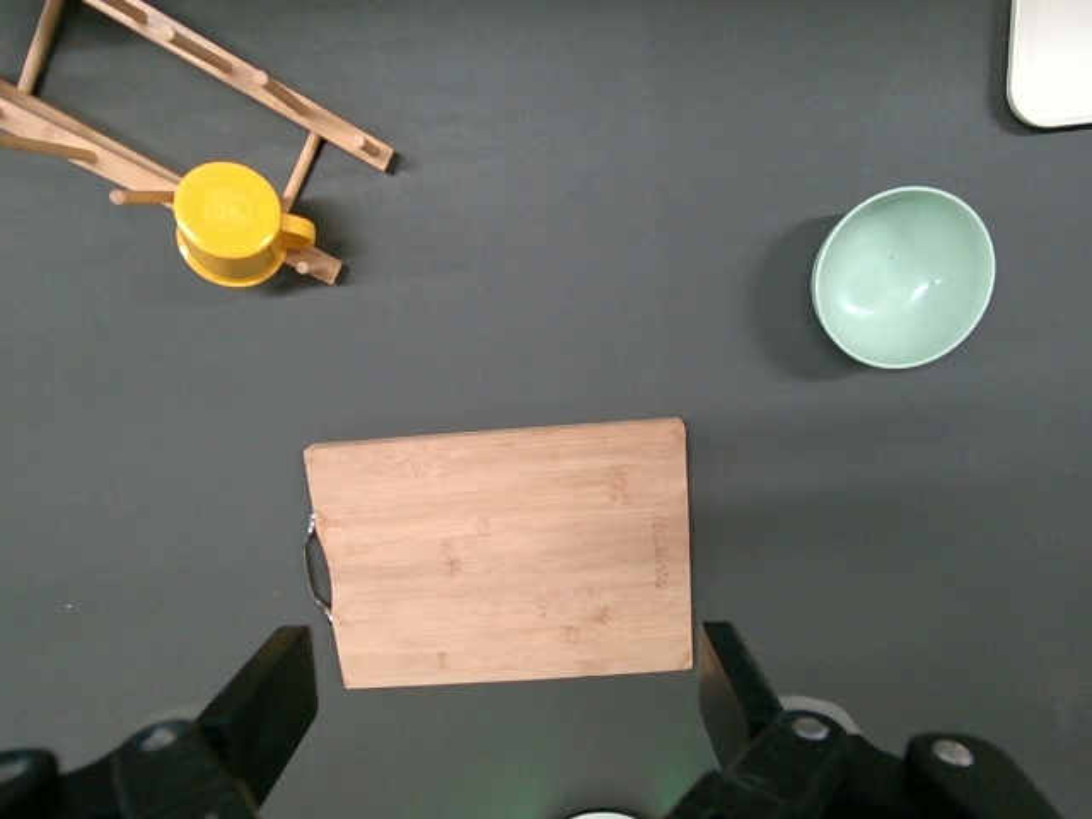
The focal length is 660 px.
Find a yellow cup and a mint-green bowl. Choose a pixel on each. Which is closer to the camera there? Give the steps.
Yellow cup: pixel (236, 234), depth ≈ 44.8 cm
Mint-green bowl: pixel (905, 268), depth ≈ 53.6 cm
Depths: 44.8 < 53.6
Closer to the camera: yellow cup
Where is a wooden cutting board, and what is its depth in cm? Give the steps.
Pixel: (514, 553)
Opposite edges: (329, 567), (689, 543)
Size in the image = sqrt((689 - 329)^2 + (567 - 543)^2) = 361 px
Actual size ≈ 32.5 cm
Depth = focal length * actual size / size in the image = 660 * 32.5 / 361 = 59.4 cm
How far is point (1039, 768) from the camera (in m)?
0.640
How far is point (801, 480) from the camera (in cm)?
58.4
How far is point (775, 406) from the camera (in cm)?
57.1
